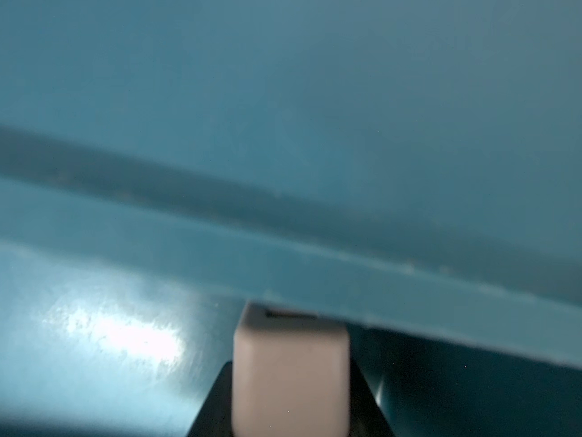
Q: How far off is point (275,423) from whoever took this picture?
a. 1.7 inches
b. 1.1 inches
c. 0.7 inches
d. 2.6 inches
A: d
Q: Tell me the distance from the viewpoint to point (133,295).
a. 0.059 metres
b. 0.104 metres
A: b
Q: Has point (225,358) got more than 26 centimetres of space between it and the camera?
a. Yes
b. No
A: b
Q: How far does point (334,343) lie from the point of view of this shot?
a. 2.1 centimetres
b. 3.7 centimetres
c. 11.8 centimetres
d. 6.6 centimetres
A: d
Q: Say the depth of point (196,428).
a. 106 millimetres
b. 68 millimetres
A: b
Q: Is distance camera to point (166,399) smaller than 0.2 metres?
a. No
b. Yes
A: b
